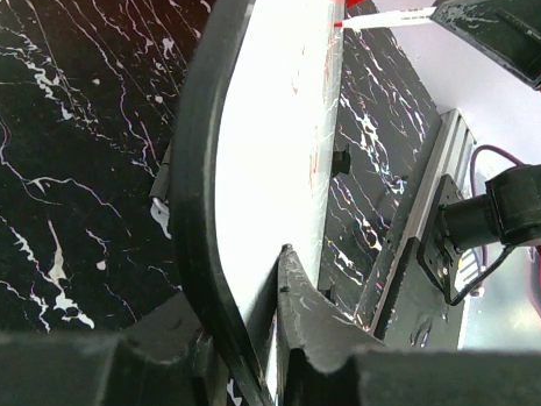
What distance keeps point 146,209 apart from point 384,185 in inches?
13.01

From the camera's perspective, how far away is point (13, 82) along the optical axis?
0.855 ft

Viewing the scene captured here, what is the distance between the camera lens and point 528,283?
0.802 meters

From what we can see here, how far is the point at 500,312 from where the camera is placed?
2.195ft

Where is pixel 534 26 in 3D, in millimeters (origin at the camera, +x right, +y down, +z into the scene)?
(167, -112, 290)

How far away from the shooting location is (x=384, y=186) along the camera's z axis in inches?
21.43

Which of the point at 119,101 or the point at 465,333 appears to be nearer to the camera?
the point at 119,101

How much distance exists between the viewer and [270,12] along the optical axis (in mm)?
100

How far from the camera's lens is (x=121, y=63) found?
0.322 meters

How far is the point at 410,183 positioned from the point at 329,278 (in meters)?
0.243

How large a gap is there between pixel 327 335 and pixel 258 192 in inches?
1.40

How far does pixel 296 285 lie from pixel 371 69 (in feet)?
1.850

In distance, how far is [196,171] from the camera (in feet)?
0.215

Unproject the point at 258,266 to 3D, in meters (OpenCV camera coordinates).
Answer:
(-0.003, 0.015, 0.106)

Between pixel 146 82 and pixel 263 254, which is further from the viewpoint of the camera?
pixel 146 82

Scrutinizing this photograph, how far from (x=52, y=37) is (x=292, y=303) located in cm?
27.1

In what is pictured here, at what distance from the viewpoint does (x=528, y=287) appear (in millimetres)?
792

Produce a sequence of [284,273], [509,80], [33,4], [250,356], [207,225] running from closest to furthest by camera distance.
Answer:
1. [207,225]
2. [250,356]
3. [284,273]
4. [33,4]
5. [509,80]

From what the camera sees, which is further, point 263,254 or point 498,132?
point 498,132

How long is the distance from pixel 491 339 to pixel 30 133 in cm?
60.8

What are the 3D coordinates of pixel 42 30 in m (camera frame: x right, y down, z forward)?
(-0.146, -0.111, 0.284)

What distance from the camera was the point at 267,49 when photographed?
0.326 feet

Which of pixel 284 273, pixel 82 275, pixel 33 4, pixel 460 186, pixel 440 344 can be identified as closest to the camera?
pixel 284 273
